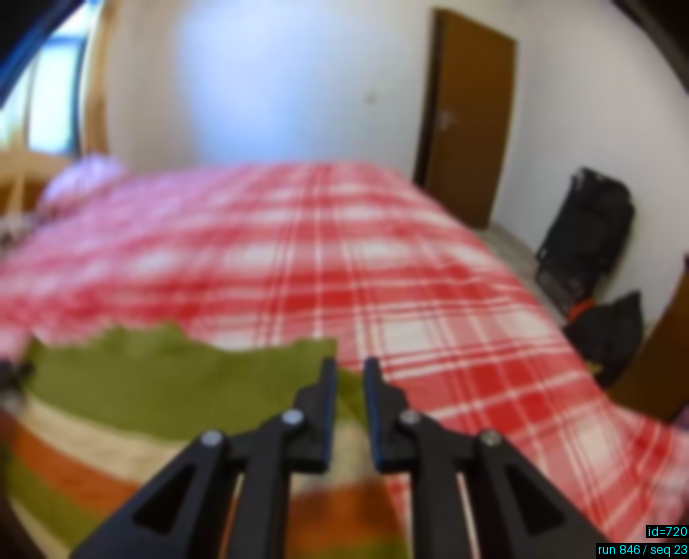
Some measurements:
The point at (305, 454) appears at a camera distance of 0.2 feet.
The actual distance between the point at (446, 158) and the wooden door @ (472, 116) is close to 1.5 feet.
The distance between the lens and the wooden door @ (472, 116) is 5.2 feet.
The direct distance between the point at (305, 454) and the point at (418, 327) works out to 0.7 feet.
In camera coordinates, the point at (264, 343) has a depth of 0.7 feet.
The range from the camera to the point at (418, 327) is 0.8 feet.
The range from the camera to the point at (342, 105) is 5.2 feet.
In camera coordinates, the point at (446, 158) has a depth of 5.9 feet.
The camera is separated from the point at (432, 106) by 5.2 feet.
